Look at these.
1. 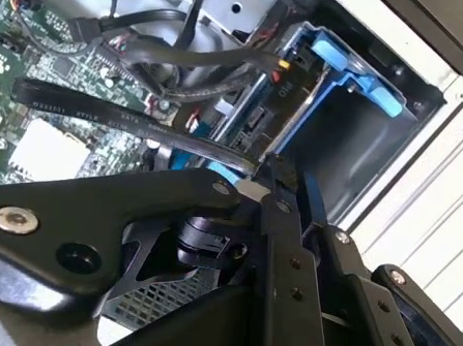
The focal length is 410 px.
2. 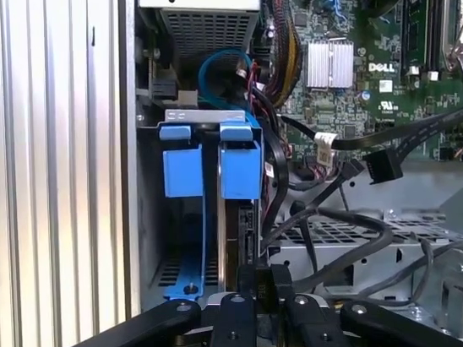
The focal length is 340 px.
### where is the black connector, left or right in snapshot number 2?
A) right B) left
A

